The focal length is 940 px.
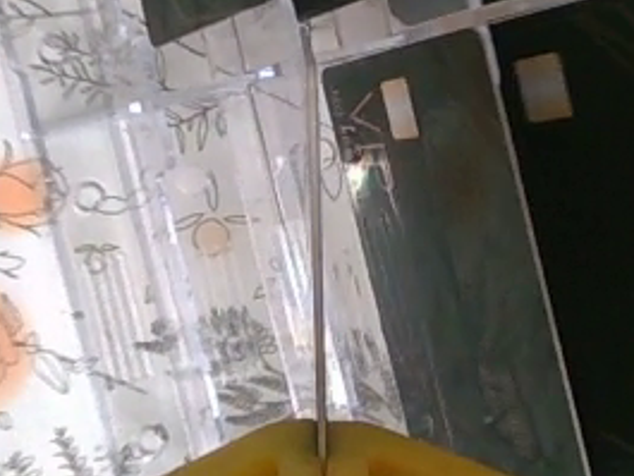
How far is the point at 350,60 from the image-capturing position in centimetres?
17.4

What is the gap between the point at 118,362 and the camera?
233 mm

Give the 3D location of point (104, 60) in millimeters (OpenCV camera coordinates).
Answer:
(-52, -43, 225)

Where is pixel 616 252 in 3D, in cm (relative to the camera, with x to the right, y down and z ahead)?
(4.7, 0.2, 15.0)

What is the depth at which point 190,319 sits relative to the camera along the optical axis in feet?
0.775

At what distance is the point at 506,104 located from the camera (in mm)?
156

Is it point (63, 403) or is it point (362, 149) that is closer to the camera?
point (362, 149)

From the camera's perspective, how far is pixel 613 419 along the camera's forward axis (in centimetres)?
15.8

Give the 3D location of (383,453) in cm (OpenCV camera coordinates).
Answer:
(0.6, 1.9, 8.6)

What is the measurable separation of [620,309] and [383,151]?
51 mm

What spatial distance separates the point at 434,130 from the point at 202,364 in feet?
0.335

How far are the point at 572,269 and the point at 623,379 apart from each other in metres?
0.019

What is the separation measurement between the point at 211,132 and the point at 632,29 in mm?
119

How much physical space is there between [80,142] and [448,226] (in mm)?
101

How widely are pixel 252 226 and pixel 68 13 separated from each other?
6.9 cm

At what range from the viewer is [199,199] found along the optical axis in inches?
9.19

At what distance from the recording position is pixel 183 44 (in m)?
0.226

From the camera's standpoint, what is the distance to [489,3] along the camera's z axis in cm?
15.2

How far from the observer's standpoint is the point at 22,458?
231mm
